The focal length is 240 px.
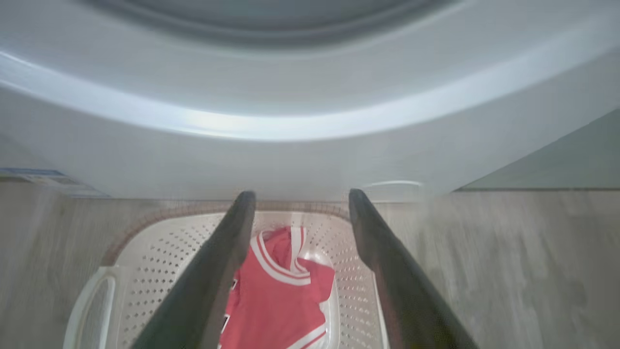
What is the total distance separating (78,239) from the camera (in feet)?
1.20

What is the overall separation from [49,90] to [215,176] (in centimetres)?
16.2

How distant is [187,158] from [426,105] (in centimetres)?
23.7

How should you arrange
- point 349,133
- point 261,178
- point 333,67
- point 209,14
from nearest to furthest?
point 209,14 → point 333,67 → point 349,133 → point 261,178

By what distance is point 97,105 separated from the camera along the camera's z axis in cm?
18.3

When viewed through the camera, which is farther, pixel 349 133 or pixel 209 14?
pixel 349 133

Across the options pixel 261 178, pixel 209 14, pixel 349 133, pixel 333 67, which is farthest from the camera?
pixel 261 178

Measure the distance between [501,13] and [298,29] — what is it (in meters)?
0.12

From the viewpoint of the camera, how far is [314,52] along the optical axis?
164 millimetres

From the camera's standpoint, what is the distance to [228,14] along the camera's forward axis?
0.14m

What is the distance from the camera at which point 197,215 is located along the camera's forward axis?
283 millimetres

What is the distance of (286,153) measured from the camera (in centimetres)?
24.8

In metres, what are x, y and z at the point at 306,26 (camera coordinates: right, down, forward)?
(-0.002, -0.099, 0.147)

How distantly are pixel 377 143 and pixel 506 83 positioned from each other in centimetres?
10.8

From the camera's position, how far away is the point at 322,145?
0.23m

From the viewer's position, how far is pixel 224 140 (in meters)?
0.22

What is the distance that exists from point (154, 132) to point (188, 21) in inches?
4.19

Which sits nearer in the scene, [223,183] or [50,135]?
[50,135]

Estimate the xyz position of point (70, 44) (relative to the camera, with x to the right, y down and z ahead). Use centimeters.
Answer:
(-15.8, -9.2, 14.5)

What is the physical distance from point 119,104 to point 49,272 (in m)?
0.36

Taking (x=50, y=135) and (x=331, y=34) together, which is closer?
(x=331, y=34)

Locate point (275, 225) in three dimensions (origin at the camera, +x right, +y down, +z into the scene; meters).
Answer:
(-0.046, 0.055, 0.316)

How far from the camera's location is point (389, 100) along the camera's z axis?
0.20 m
